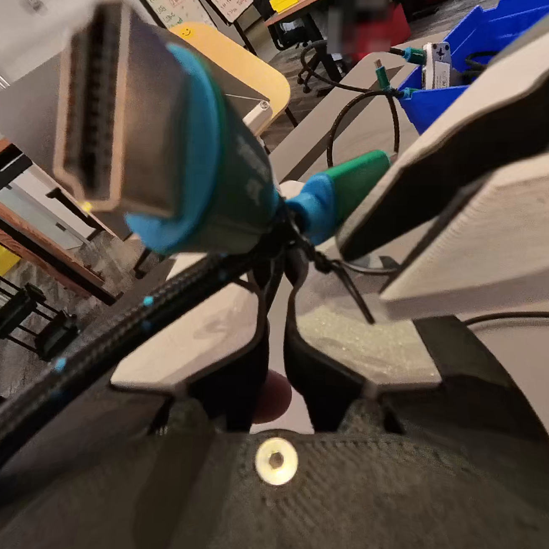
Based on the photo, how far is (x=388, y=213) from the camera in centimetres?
7.3

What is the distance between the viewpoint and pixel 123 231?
1.391 feet

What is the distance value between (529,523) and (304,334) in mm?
42

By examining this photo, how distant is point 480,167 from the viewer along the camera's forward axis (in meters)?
0.071

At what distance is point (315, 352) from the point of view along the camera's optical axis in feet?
0.233

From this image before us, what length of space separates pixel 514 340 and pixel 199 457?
0.304 m

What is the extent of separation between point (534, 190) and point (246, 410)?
83 millimetres

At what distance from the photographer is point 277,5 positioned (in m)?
2.296

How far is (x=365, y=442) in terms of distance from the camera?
0.181 ft

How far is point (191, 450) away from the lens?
0.055 m

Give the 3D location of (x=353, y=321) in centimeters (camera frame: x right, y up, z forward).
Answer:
(1.8, -1.0, 7.7)

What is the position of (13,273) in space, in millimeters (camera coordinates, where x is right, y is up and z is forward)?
(-3761, 77, 4968)

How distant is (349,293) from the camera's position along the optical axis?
8.4 cm

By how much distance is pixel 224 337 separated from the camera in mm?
74

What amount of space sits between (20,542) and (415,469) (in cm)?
5.2

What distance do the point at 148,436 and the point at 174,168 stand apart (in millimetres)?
42

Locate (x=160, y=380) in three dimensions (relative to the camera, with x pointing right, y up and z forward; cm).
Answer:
(-2.1, -1.9, 6.8)

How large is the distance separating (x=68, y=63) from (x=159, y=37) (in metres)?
0.013
